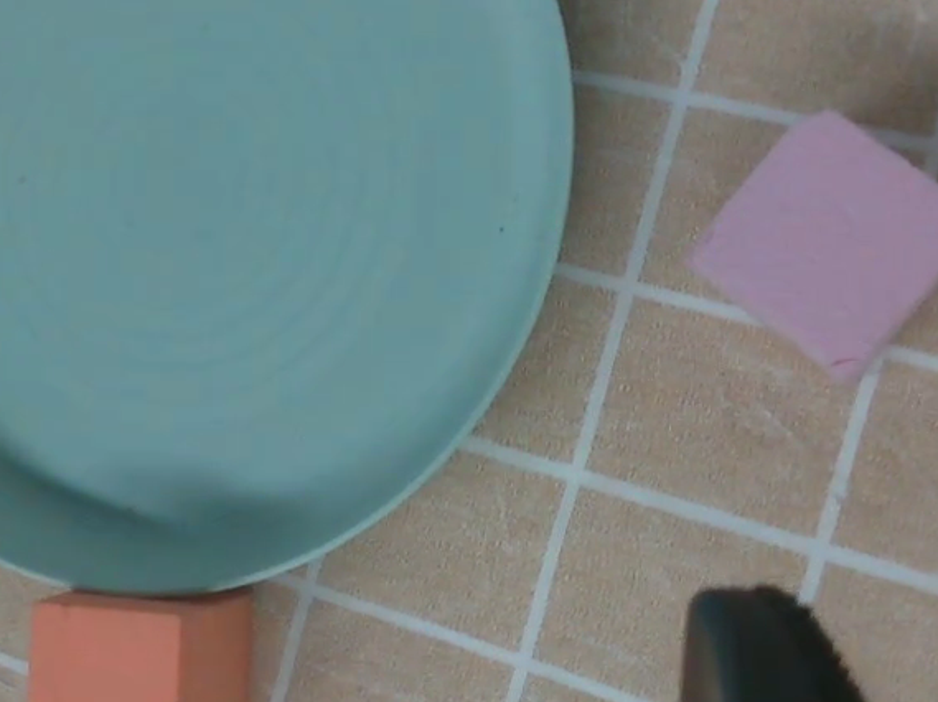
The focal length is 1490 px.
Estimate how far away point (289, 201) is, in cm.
32.6
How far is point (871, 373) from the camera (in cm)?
28.4
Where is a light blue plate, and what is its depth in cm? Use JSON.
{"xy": [180, 168], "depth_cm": 33.6}
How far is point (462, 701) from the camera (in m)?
0.31
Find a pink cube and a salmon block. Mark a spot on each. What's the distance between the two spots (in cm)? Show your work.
Pink cube: at (831, 246), depth ~ 25.6 cm
Salmon block: at (136, 658), depth ~ 29.5 cm
Difference in the image plane ~ 14.6 cm
Depth difference = 29.5 - 25.6 = 3.9 cm
Straight-line distance = sqrt(difference in the image plane**2 + depth difference**2) = sqrt(14.6**2 + 3.9**2) = 15.1 cm
